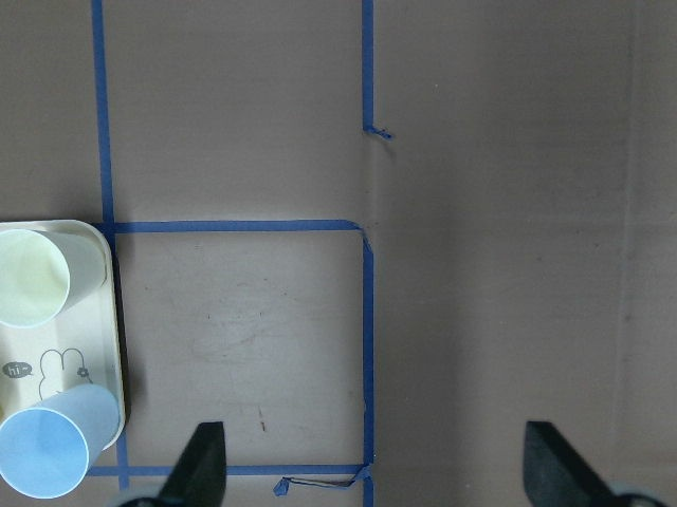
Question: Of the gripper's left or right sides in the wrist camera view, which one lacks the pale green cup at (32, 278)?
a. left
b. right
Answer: b.

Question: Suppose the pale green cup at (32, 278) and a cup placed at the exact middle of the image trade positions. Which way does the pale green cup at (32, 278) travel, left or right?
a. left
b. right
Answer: b.

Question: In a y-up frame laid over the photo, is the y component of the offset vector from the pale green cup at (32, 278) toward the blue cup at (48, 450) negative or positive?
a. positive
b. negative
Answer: b.

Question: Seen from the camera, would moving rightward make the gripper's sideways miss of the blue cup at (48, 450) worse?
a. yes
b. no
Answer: a.

